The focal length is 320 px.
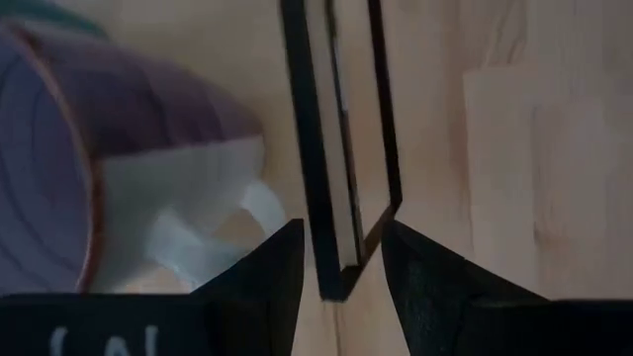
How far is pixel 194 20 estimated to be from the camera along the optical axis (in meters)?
0.331

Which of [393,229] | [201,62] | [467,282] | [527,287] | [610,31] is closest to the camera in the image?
[467,282]

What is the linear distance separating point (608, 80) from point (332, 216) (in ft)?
0.833

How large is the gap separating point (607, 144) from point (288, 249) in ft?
0.940

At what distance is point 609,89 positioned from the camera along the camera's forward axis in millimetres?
239

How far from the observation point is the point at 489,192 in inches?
10.83

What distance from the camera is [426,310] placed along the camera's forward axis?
7.3cm

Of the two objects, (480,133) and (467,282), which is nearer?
(467,282)

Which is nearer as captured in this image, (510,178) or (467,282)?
(467,282)

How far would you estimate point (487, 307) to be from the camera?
0.054 meters

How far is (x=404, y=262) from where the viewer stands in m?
0.085

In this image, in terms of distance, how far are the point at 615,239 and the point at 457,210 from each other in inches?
4.70

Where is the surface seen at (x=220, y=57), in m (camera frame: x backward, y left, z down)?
(-0.329, 0.102, -0.127)

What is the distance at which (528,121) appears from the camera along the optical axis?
25.8cm

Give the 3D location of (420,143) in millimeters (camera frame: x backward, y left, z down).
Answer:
(-286, -91, -33)

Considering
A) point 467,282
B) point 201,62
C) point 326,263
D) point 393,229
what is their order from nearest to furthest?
point 467,282, point 393,229, point 326,263, point 201,62

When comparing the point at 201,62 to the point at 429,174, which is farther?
the point at 201,62

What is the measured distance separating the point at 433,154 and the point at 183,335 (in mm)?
278

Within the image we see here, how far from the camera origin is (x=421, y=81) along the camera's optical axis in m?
0.277

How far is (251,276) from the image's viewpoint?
2.60 inches

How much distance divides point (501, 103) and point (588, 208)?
0.109 m

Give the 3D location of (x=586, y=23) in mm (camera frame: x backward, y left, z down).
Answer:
(-237, -200, -118)

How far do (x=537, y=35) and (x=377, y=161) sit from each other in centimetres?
15.9
